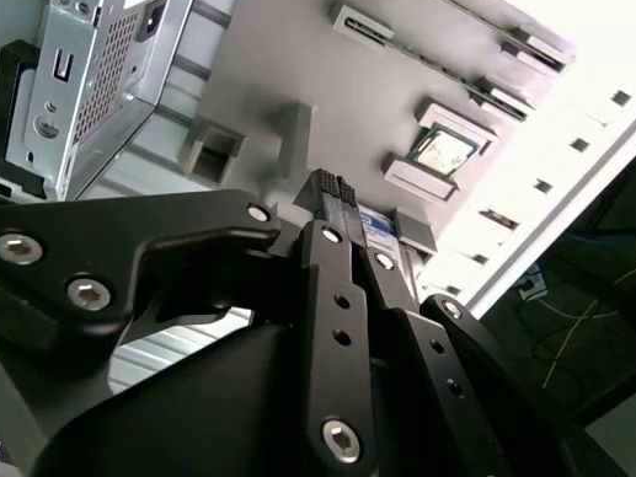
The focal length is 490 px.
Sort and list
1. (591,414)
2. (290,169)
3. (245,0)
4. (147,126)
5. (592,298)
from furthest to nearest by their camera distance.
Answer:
(591,414), (592,298), (147,126), (245,0), (290,169)

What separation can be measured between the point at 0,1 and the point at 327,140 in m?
0.23

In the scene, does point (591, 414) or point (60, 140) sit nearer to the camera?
point (60, 140)

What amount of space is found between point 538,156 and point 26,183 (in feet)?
1.13

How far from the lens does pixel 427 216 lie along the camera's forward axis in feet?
1.31

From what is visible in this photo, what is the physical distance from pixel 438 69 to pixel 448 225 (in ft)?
0.43

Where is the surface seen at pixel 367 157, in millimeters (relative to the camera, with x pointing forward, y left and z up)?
(371, -37, 61)

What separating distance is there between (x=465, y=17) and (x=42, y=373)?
0.33 m

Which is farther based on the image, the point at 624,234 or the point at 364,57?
the point at 624,234

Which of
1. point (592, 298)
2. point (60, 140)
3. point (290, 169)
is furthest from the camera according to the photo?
point (592, 298)

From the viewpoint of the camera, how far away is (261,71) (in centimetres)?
33.7

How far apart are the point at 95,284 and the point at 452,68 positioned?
1.037ft

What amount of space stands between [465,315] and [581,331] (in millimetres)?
1675

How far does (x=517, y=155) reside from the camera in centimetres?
37.7

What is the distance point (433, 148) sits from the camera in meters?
0.36

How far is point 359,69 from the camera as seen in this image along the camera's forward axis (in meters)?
0.34

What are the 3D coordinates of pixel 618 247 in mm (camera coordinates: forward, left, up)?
(1382, -838, -26)

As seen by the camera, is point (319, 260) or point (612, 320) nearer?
point (319, 260)

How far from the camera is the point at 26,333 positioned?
0.216 ft

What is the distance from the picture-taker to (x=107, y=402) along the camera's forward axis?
0.203ft

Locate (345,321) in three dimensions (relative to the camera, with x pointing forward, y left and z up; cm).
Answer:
(9.1, -0.5, -1.6)

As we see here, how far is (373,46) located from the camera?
1.001ft

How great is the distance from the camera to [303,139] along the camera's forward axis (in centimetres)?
29.8
